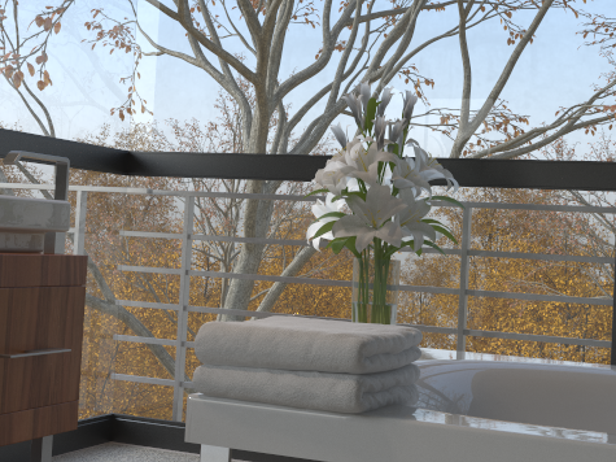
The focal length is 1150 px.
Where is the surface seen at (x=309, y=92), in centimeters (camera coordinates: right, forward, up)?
(1, 631, 76)

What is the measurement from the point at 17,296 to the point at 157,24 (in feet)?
13.8

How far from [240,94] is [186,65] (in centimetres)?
1194

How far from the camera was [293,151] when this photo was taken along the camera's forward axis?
60.1 feet

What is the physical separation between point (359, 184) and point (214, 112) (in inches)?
126

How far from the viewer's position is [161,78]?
689 centimetres

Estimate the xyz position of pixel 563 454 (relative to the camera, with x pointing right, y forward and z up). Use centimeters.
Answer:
(38, 176, -34)

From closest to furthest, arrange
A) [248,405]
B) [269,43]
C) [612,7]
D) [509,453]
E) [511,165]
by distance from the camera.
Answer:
1. [509,453]
2. [248,405]
3. [511,165]
4. [612,7]
5. [269,43]

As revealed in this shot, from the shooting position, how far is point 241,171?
410 cm

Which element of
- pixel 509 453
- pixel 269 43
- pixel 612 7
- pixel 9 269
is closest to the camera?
pixel 509 453

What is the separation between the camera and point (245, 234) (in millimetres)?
17427

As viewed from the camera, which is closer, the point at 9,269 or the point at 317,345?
the point at 317,345

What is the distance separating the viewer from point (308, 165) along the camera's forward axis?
4.01m

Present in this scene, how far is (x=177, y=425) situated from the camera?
164 inches

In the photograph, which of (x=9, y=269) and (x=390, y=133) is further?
(x=390, y=133)

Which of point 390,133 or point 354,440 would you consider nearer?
point 354,440

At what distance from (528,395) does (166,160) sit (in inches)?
72.7

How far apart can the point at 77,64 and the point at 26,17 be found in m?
0.48

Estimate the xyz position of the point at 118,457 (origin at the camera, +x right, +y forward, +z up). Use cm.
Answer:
(-66, 398, -78)

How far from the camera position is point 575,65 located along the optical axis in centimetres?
557

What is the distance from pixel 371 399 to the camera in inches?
75.2

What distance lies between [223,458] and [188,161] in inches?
91.1

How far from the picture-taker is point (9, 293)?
287 centimetres
